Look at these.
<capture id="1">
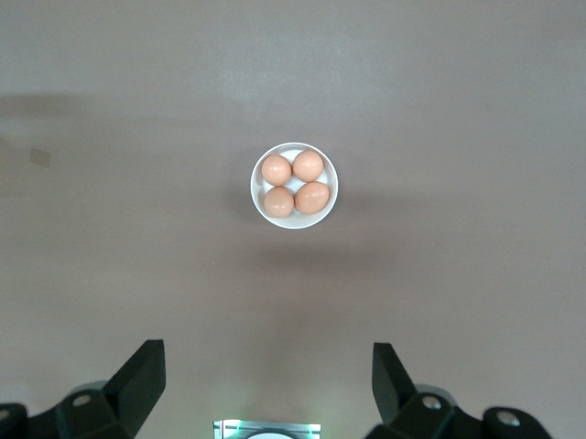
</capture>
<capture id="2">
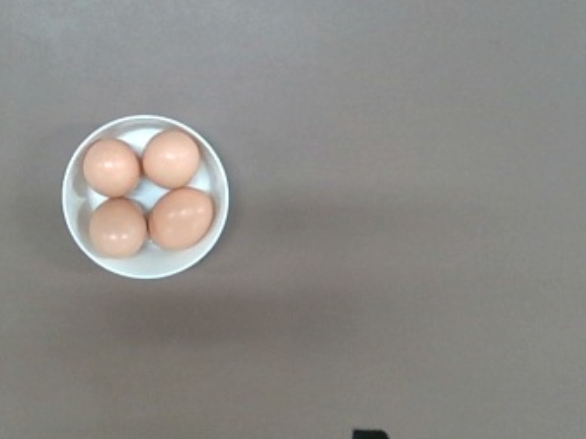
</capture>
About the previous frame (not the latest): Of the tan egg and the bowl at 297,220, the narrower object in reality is the tan egg.
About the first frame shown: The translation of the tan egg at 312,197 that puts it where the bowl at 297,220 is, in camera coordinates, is 20 millimetres left, 32 millimetres down and 16 millimetres forward.
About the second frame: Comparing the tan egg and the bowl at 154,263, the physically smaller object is the tan egg.
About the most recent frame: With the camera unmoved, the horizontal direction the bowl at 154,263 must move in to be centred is right.
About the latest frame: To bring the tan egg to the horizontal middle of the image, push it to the right.
